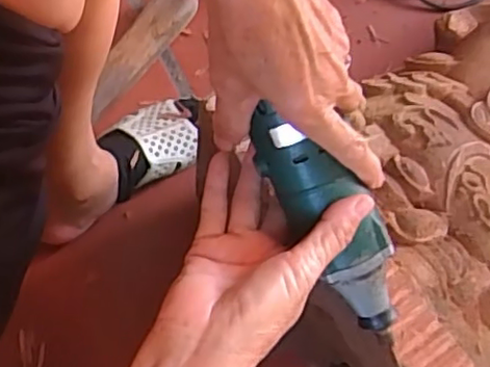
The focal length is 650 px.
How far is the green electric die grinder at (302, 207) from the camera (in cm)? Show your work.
Edge pixels: (251, 116), (393, 317)
Actual size ≈ 15.1 cm
Size in pixels = √((393 − 251)² + (317 − 116)²) = 246 px
Distance = focal length × actual size / size in pixels = 650 × 15.1 / 246 = 39.9 cm
